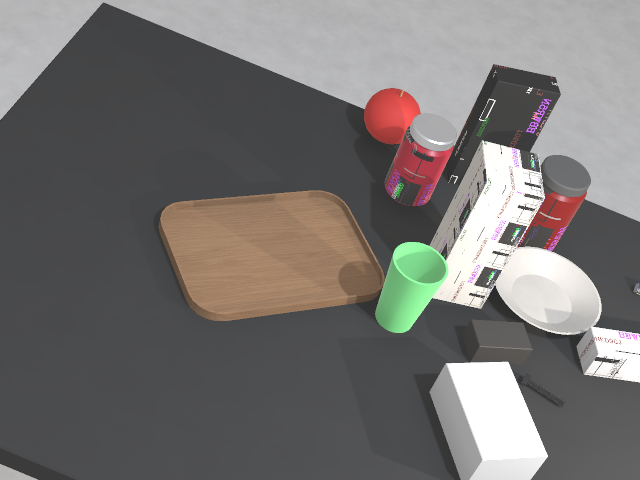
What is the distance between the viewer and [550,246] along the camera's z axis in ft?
4.72

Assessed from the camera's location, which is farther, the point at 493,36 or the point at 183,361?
the point at 493,36

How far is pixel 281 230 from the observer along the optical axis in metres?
1.35

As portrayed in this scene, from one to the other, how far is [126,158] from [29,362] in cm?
33.6

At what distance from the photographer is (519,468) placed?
3.804ft

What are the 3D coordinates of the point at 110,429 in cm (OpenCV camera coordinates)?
(-20.6, 18.7, 109.6)

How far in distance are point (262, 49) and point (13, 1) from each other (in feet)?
2.10

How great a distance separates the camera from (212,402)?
45.34 inches

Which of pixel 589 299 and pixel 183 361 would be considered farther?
pixel 589 299

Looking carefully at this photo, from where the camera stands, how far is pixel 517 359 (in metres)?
1.30

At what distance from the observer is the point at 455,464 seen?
3.874 feet

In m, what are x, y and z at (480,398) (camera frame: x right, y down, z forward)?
(0.171, 0.168, 1.183)

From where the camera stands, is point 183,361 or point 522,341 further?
point 522,341

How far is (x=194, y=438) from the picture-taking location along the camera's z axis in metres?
1.11

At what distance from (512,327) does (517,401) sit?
13.2 centimetres

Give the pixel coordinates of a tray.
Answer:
[269, 254]

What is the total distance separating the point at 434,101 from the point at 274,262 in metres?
1.75

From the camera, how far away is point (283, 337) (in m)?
1.24
